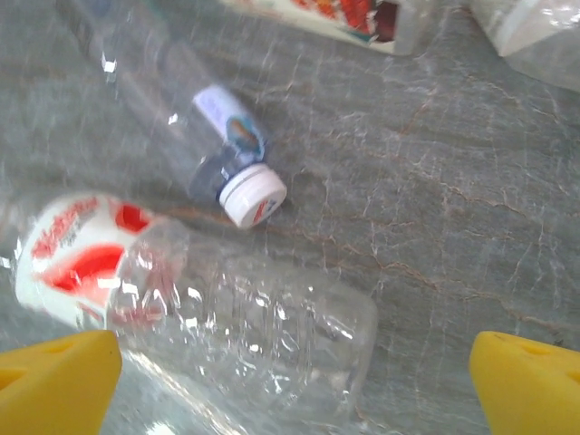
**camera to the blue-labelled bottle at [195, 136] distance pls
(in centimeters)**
17.2

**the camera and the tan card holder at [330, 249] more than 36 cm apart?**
tan card holder not visible

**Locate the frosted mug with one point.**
not visible

